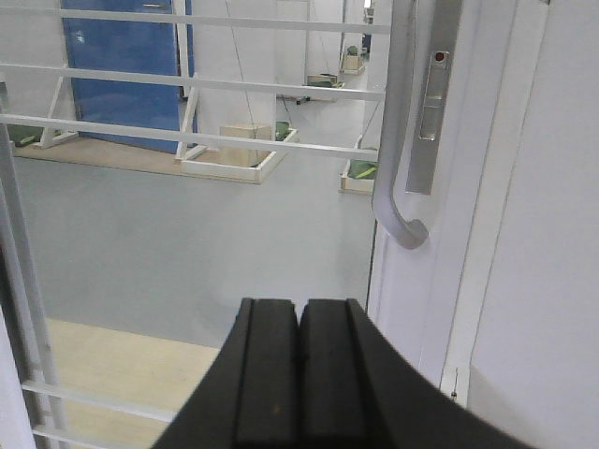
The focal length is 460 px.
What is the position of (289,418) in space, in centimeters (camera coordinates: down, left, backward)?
(3.3, 0.1, -7.4)

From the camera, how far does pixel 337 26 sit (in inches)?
18.87

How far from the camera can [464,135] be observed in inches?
19.14

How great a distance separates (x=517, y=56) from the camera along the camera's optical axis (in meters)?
0.455

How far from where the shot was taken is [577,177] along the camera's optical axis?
489 millimetres

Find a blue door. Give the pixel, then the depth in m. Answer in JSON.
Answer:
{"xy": [122, 45], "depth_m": 0.540}

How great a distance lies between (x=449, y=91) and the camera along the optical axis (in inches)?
18.69

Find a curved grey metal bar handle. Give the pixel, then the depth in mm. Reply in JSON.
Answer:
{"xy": [386, 181], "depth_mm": 473}

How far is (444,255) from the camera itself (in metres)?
0.541

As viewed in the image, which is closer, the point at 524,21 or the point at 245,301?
the point at 245,301

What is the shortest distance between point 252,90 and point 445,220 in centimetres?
26.4

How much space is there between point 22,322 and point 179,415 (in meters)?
0.863

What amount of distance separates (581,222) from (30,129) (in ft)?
2.219

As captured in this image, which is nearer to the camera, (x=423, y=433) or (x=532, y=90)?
(x=423, y=433)

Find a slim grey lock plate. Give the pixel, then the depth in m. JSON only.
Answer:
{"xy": [430, 94], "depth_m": 0.477}

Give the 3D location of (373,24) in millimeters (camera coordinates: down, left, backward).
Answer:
(-187, -78, -470)

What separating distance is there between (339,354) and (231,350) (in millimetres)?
22

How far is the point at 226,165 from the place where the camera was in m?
0.562

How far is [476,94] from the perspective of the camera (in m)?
0.470

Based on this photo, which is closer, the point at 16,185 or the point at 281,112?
the point at 281,112
